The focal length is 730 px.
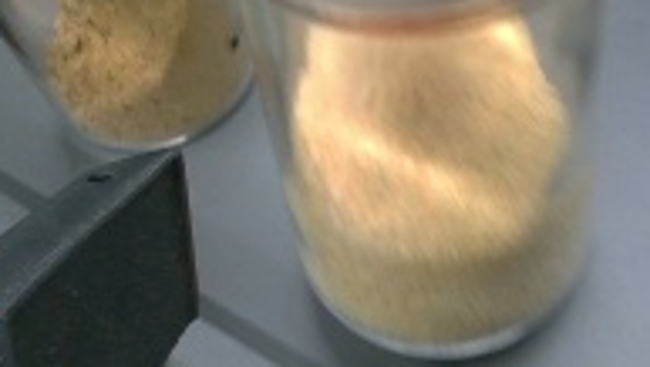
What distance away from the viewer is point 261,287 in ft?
0.888

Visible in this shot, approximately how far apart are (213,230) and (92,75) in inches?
2.78

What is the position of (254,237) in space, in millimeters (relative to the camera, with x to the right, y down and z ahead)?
(-25, 20, 282)

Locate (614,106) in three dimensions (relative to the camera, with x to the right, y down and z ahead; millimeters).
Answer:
(123, -33, 296)

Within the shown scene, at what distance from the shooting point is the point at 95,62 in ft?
0.892

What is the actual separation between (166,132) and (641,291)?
0.191 m

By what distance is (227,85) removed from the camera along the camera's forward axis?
307 millimetres

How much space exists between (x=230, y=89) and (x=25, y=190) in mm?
90

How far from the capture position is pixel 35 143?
33.2 cm

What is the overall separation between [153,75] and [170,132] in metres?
0.030

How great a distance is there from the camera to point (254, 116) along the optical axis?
1.041ft

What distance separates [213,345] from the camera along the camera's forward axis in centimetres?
21.9

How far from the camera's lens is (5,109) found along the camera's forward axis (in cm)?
34.6

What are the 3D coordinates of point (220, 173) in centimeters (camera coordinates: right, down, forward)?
(-4.0, -0.5, 30.1)

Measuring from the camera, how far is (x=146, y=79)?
0.923ft

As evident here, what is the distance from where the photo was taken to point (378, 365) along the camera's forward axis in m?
0.247
